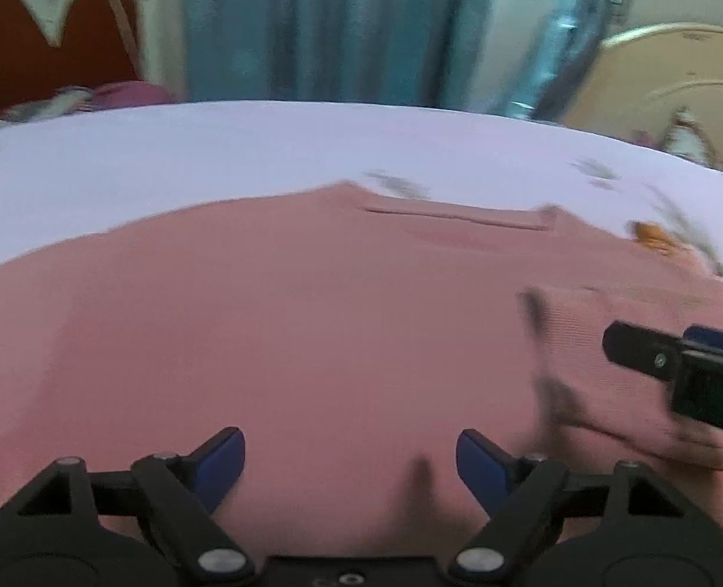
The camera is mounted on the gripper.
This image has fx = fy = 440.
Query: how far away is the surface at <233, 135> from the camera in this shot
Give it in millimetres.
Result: 402
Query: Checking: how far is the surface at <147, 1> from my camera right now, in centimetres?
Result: 98.2
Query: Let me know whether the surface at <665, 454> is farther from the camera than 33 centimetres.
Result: No.
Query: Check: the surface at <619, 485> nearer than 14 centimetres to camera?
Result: Yes.
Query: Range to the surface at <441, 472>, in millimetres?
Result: 182
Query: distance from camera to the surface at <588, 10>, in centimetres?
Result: 95.9
